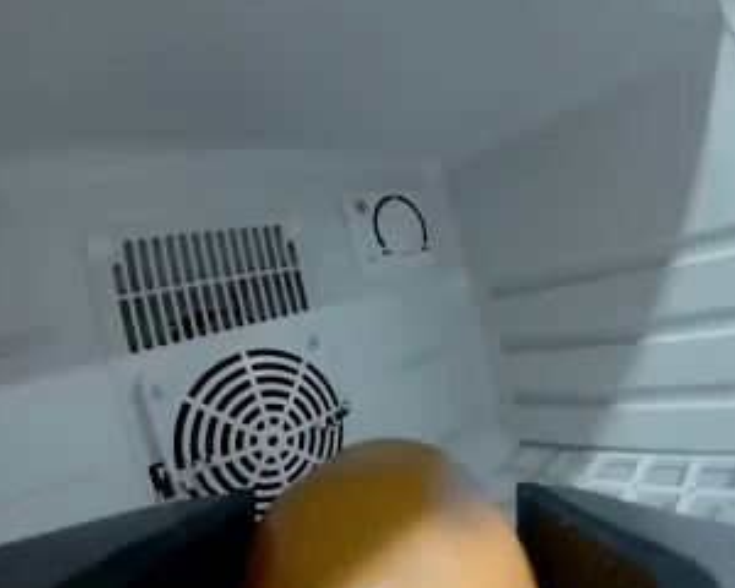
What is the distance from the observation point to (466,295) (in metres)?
0.27

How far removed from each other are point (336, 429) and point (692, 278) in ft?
0.68

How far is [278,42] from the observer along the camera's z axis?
10.9 centimetres

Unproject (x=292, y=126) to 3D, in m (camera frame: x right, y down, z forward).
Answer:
(-0.036, -0.079, 0.165)

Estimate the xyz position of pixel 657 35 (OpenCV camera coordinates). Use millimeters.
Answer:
(134, -123, 124)

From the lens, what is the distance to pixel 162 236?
0.16m

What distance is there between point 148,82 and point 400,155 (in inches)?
6.10

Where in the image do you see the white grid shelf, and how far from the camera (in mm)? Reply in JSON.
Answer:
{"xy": [657, 476], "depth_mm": 157}

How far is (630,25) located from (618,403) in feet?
0.68

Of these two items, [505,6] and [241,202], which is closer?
[505,6]

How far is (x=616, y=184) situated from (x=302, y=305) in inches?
7.38

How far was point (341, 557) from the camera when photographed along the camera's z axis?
0.250 ft

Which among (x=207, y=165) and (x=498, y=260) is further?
(x=498, y=260)

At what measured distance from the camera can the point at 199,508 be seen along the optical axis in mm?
88

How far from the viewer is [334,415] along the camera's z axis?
0.628ft

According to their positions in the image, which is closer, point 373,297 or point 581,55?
point 581,55

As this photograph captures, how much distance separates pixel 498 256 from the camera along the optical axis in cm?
24.9

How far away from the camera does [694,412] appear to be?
0.528 feet
